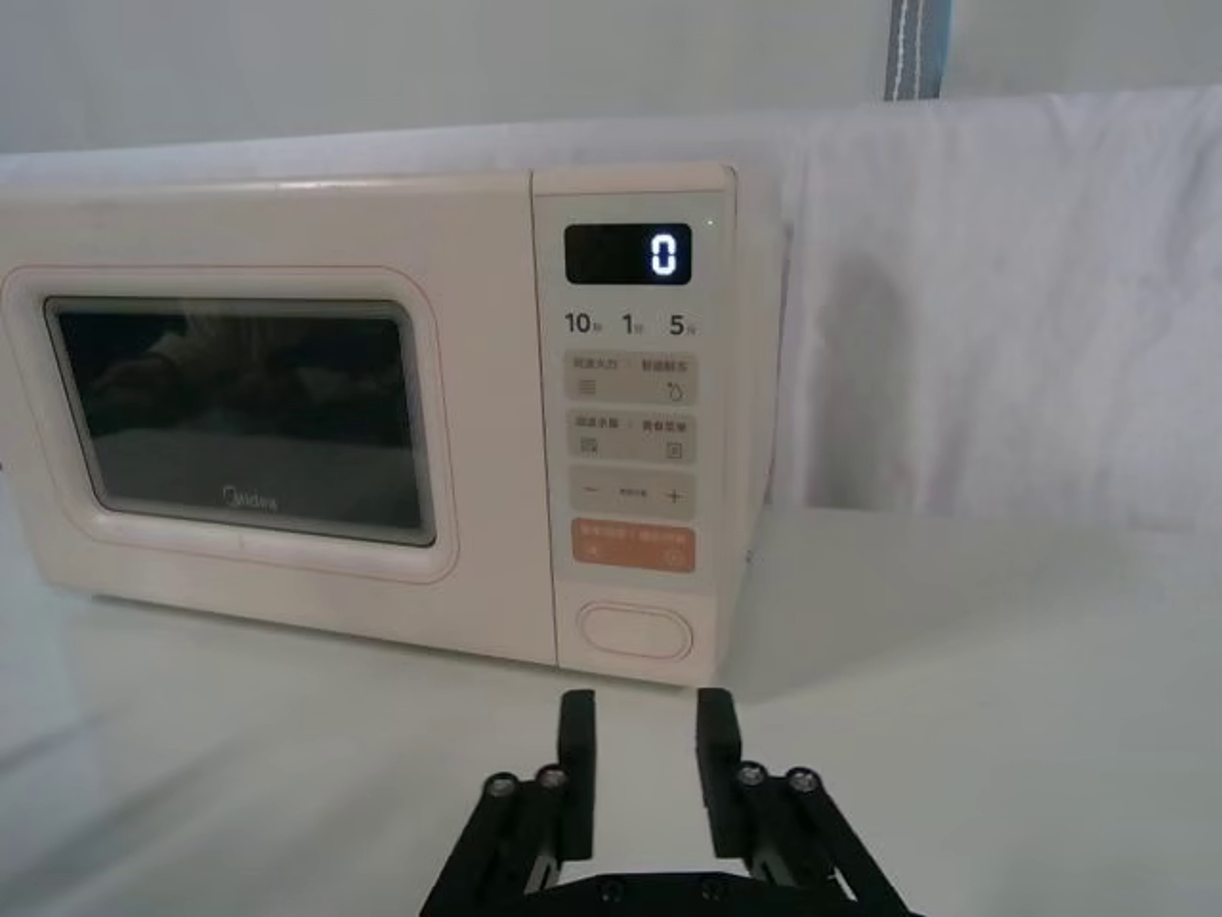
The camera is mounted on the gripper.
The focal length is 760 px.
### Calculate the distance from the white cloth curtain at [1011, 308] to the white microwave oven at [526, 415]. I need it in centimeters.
44.3 centimetres

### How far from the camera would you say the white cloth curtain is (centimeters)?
58.8 centimetres

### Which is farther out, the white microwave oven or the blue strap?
The blue strap

